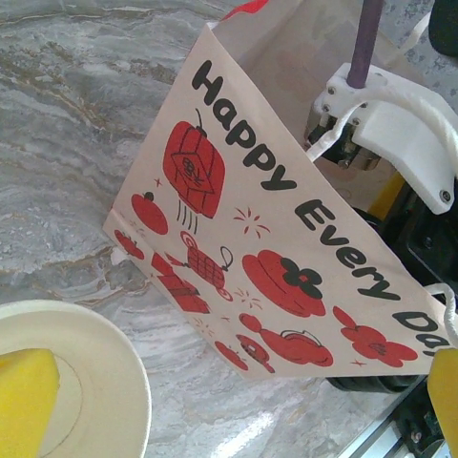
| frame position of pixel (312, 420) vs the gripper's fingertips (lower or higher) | lower |
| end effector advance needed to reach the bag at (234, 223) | 119 mm |
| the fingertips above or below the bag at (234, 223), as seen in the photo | below |
